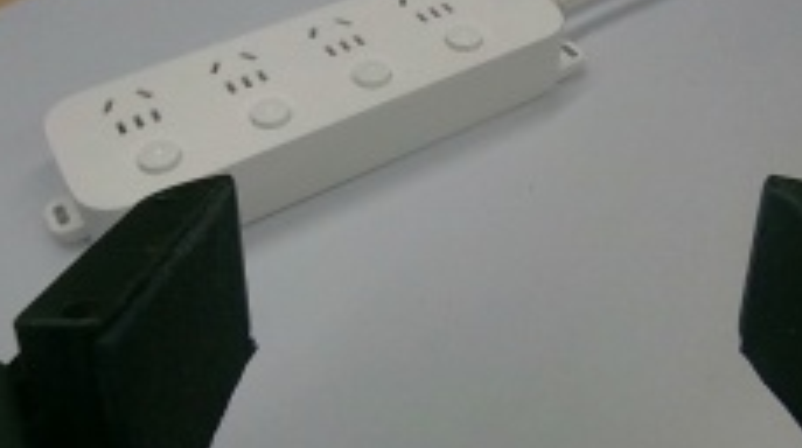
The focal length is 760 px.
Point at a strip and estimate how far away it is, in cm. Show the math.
Position in the image: (306, 99)
Edges: (71, 190), (563, 14)
Size in the image = sqrt((563 - 71)^2 + (190 - 14)^2) = 523 px
Real size: about 20.1 cm
Distance from the camera = focal length * real size / size in the image = 760 * 20.1 / 523 = 29.2 cm
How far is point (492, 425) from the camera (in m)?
0.234
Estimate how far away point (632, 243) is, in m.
0.280
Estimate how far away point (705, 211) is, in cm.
28.9
